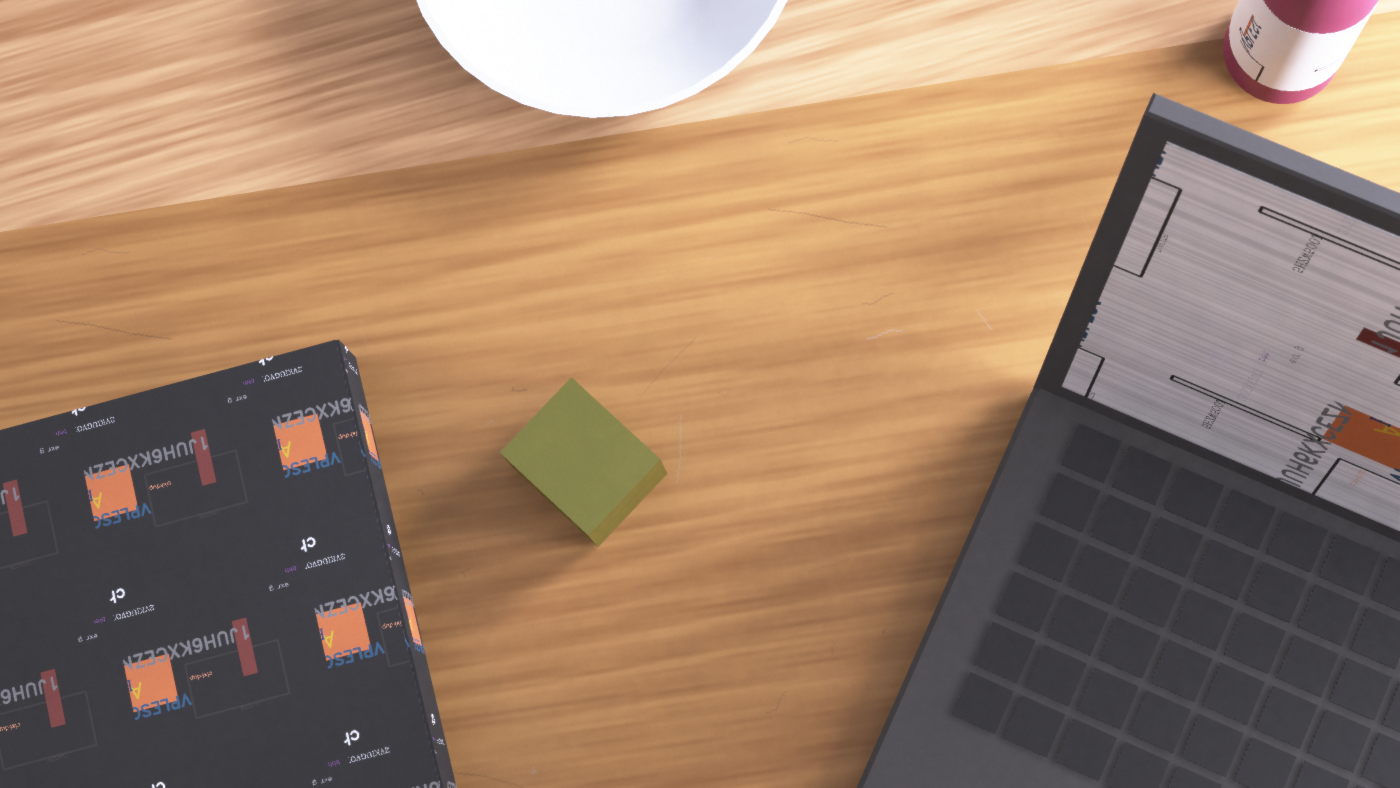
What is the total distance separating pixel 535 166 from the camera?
34.15 inches

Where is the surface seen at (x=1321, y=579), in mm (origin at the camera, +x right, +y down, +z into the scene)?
(213, 64, 807)

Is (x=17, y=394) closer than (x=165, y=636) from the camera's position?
No

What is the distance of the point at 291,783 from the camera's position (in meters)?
0.798

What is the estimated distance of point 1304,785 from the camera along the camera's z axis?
0.793 m

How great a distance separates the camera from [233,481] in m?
0.820

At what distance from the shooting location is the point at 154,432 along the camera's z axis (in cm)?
82.6

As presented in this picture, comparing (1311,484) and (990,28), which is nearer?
(1311,484)

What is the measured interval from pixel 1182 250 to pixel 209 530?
0.346 meters

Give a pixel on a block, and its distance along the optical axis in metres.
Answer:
(584, 462), 0.813 metres

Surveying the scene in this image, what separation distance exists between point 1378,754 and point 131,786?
0.422 meters

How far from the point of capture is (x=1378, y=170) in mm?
846

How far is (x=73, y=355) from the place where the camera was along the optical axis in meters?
0.865

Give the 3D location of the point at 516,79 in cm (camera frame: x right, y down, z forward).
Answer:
(-6.6, -11.4, 85.0)

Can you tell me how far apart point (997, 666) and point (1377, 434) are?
0.150 metres

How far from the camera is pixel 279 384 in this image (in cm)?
82.6

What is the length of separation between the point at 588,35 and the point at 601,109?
5.0 cm
